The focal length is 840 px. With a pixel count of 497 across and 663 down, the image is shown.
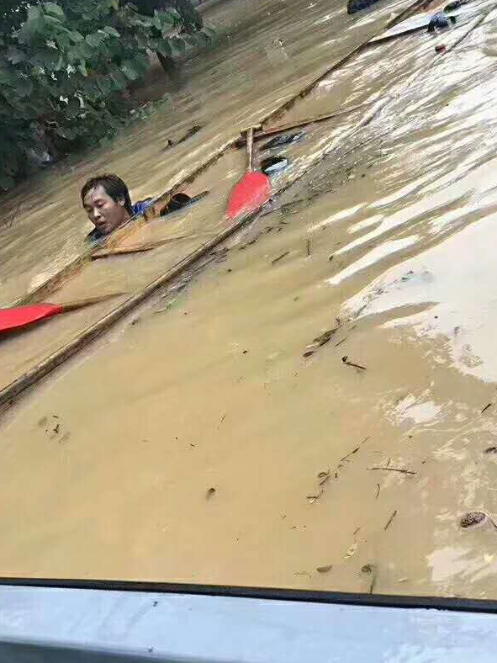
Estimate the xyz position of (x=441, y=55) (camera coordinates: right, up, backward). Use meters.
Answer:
(1.72, 2.45, -7.45)

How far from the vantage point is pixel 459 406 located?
9.34 ft

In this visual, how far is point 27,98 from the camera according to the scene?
35.1ft

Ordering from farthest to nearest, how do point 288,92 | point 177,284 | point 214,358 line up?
point 288,92 → point 177,284 → point 214,358

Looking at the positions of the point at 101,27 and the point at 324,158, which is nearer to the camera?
the point at 324,158

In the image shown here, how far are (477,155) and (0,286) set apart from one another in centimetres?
456

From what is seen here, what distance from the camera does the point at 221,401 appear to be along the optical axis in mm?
3636

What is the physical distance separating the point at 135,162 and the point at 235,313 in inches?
257

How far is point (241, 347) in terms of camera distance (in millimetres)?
4039

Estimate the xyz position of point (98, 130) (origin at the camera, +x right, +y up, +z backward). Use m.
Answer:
(-2.29, 3.06, -12.71)

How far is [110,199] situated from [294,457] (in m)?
4.70

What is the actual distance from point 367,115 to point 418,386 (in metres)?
4.30

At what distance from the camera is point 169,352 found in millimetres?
4360

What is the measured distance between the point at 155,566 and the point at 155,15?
1180cm

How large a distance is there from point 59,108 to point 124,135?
3.94ft

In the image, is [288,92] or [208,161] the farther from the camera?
[288,92]

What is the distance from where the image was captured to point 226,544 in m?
2.73

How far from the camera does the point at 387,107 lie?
6.92 m

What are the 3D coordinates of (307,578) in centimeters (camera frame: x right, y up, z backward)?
(17, -71, -242)

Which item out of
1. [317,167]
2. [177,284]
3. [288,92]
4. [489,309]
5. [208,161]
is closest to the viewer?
[489,309]

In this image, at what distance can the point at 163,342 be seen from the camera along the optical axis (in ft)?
14.8

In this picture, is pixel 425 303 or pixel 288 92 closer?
pixel 425 303

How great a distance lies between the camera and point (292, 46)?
1290 cm
